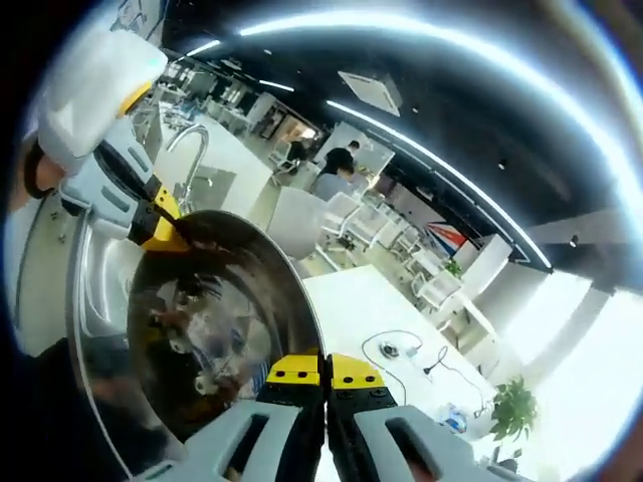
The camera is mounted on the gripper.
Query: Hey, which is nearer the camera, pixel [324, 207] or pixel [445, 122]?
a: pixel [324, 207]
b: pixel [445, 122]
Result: a
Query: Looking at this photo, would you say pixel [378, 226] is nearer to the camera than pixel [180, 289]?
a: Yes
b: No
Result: b
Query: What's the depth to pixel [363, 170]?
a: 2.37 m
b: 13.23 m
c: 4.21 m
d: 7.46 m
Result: c
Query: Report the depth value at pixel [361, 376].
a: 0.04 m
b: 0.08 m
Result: b
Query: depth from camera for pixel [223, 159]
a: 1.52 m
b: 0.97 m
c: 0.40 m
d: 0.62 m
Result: a
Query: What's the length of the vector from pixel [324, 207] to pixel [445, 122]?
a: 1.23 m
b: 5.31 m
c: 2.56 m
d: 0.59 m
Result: c
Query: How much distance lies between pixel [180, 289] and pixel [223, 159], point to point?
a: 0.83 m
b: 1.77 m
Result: b
